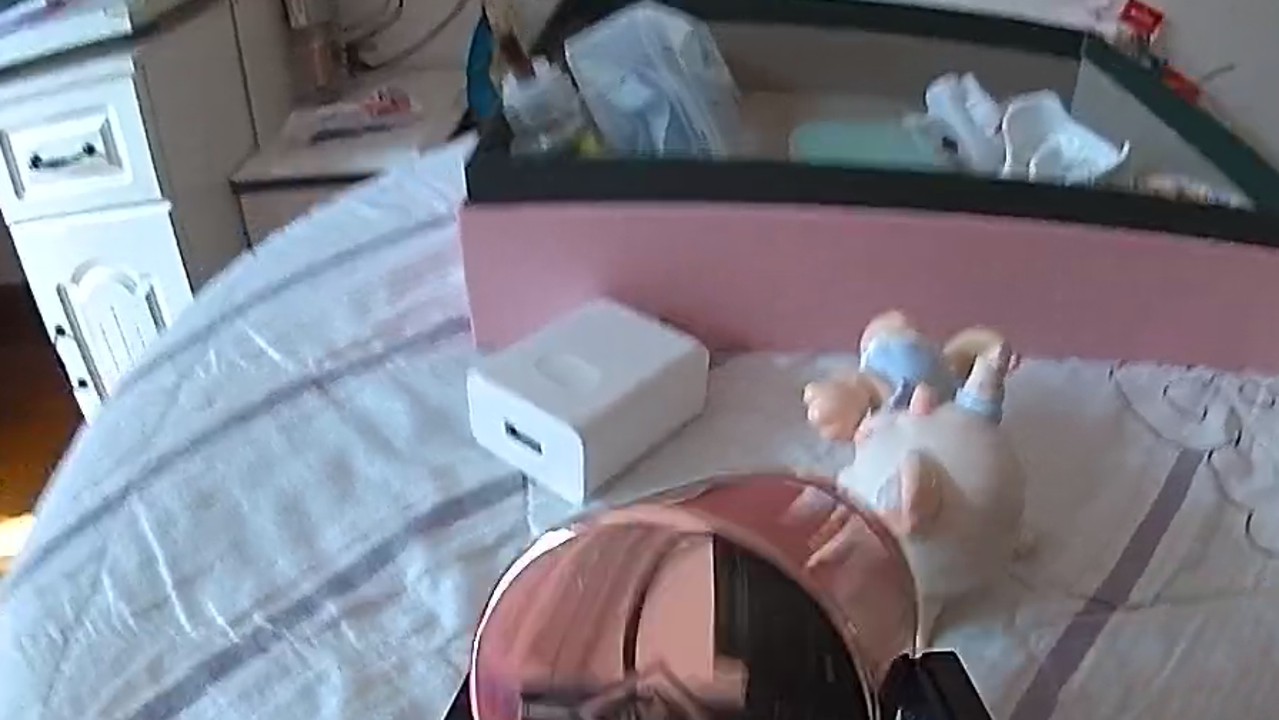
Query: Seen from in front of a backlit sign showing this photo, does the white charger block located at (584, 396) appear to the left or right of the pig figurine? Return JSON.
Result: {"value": "left"}
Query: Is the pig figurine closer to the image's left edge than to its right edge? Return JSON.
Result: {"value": "no"}
